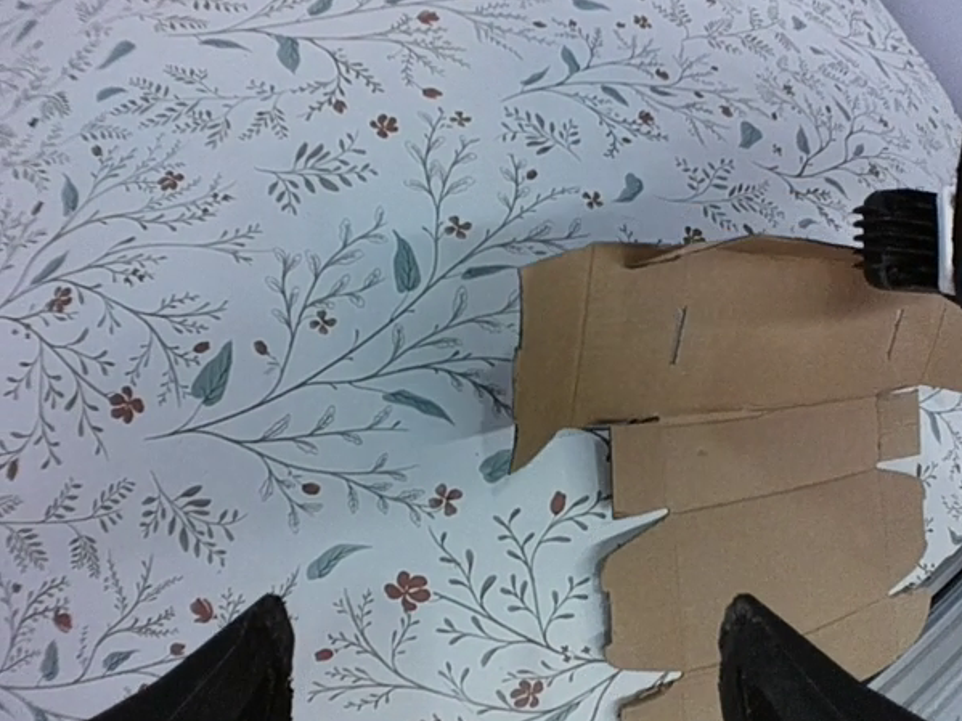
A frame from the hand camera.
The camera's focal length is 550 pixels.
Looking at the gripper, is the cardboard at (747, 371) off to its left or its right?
right
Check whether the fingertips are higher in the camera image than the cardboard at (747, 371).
no
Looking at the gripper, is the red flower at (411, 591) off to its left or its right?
left
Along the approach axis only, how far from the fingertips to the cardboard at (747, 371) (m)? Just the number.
0.183
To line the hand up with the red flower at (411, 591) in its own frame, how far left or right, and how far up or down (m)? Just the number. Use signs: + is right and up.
-0.043, -0.109
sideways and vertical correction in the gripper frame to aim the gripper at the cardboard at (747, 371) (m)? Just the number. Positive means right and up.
0.128, -0.038
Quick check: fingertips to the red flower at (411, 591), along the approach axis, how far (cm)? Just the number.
10.2
